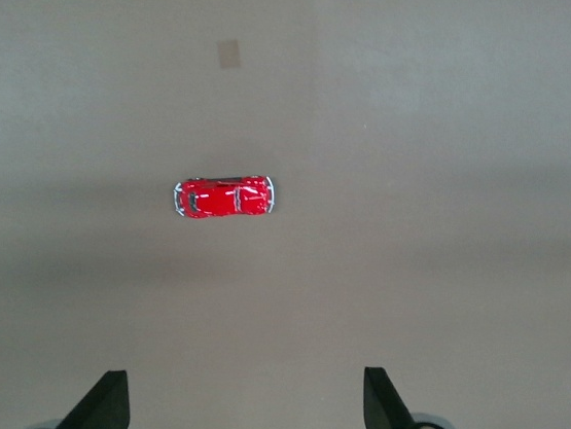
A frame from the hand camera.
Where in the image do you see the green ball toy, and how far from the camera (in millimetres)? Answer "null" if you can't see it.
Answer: null
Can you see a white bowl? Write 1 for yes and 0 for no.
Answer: 0
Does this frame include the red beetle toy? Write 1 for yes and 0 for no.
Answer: 1
